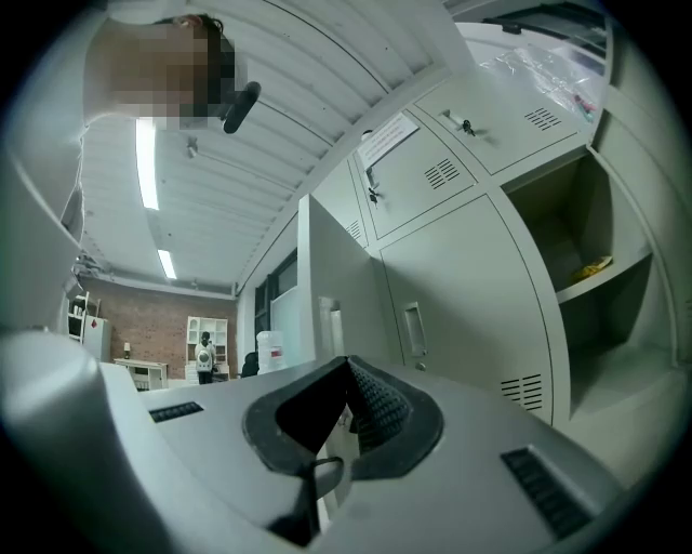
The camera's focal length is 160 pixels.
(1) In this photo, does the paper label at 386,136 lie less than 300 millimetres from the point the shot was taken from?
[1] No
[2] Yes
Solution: [1] No
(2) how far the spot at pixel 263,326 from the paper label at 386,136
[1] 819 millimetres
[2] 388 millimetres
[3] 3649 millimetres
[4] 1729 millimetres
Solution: [3] 3649 millimetres
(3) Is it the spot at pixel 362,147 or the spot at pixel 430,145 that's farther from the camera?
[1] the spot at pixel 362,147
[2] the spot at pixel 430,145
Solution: [1] the spot at pixel 362,147
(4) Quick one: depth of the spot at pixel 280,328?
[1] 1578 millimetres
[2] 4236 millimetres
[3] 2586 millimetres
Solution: [3] 2586 millimetres
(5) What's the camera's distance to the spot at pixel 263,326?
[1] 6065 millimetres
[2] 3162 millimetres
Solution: [2] 3162 millimetres
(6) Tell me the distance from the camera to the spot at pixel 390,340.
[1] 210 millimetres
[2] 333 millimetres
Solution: [2] 333 millimetres
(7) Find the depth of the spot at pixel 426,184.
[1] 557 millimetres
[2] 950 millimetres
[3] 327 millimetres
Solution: [3] 327 millimetres
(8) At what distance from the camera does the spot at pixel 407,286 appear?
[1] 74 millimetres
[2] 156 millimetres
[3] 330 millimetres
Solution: [3] 330 millimetres
